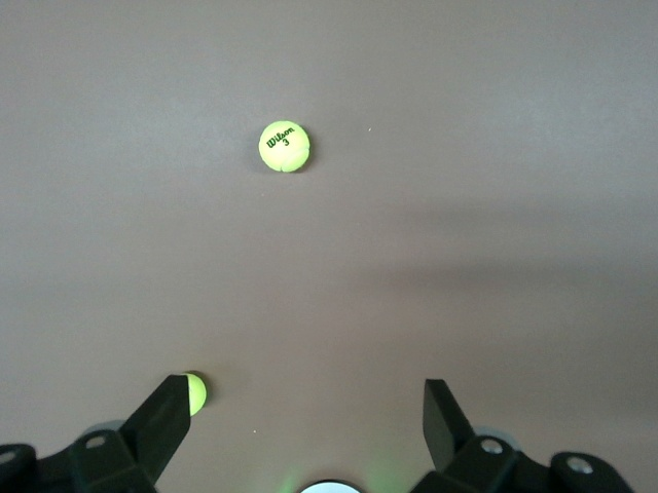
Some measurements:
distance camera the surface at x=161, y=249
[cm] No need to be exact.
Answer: The surface at x=161, y=249 appears at a camera distance of 61 cm.
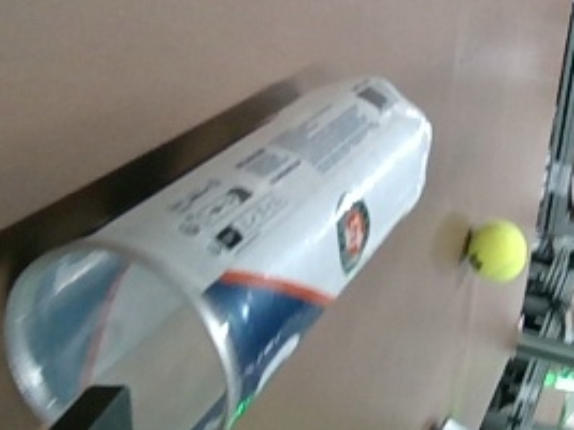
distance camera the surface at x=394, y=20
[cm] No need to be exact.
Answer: The surface at x=394, y=20 appears at a camera distance of 53 cm.
